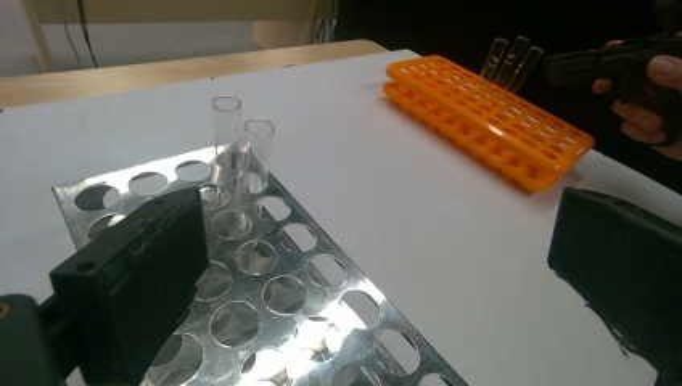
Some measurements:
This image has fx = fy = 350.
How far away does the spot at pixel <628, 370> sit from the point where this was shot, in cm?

24.0 cm

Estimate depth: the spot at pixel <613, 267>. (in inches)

2.9 in

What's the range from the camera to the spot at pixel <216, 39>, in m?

2.061 m

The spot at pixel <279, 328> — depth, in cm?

13.7 cm

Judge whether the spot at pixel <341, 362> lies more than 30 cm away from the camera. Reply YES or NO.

NO

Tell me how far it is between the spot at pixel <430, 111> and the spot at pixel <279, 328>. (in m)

0.363 m

